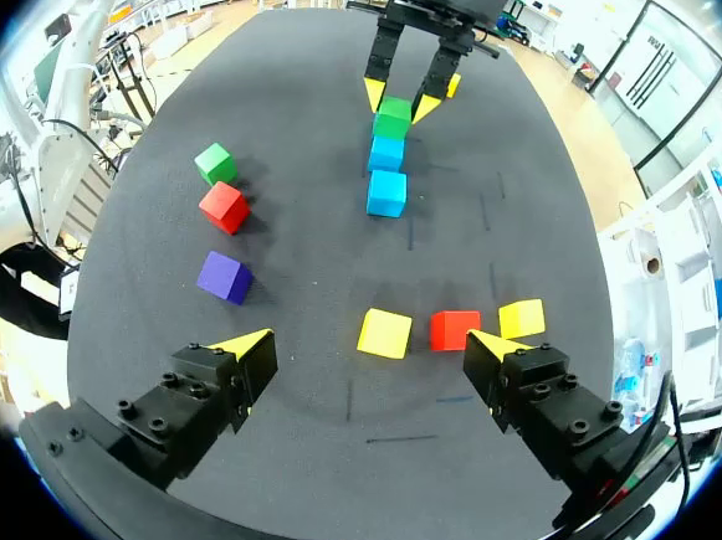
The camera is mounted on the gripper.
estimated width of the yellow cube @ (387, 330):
1.3 inches
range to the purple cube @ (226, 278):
6.5 inches
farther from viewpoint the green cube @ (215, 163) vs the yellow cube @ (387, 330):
the green cube
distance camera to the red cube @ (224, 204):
7.4 inches
